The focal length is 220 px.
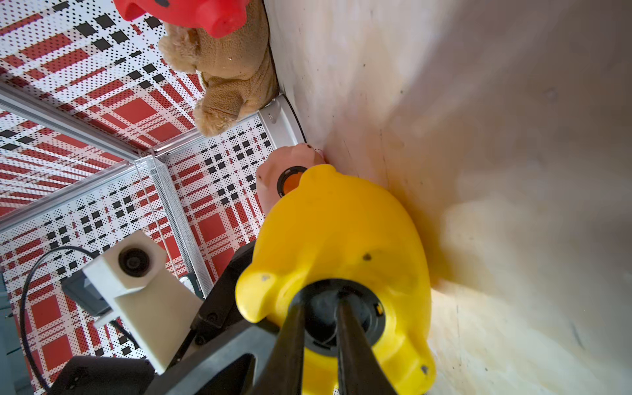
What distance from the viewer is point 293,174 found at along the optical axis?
25.9 cm

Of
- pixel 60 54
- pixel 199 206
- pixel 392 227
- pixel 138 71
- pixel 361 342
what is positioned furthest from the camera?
pixel 199 206

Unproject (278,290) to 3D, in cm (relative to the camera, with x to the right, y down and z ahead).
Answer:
(-1.7, 3.9, 9.7)

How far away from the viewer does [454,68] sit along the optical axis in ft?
0.219

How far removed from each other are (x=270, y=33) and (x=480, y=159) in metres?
0.301

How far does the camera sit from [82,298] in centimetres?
14.4

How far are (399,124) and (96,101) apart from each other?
27.62 inches

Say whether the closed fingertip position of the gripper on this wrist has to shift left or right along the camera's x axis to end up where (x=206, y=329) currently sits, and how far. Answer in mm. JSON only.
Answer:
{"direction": "left", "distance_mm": 82}

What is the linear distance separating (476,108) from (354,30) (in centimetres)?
7.1

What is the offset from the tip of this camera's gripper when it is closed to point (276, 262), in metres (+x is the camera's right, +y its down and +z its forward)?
(-0.019, -0.023, 0.000)

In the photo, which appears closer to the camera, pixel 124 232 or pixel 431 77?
pixel 431 77

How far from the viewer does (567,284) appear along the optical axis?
6.3 cm

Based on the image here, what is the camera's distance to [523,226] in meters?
0.068

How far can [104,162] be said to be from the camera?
0.682m

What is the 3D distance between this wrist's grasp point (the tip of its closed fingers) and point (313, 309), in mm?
6

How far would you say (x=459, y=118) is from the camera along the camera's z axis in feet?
0.239

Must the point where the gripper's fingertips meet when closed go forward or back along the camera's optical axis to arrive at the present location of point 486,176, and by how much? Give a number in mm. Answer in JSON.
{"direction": "back", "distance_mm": 23}

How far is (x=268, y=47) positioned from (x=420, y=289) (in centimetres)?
34.1

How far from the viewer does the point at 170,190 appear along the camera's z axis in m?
0.701

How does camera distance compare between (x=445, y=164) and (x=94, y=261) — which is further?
(x=94, y=261)

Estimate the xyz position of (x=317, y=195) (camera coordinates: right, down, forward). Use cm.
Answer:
(0.0, 0.0, 11.2)

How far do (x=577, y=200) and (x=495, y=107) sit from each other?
28mm

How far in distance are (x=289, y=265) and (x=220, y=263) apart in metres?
0.715

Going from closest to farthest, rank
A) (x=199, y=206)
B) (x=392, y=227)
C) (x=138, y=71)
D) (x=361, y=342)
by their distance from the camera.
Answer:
(x=361, y=342) < (x=392, y=227) < (x=138, y=71) < (x=199, y=206)

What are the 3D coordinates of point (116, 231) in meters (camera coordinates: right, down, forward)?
(-0.647, 0.112, 0.709)

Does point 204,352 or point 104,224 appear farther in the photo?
point 104,224

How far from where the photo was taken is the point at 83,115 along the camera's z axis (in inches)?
20.42
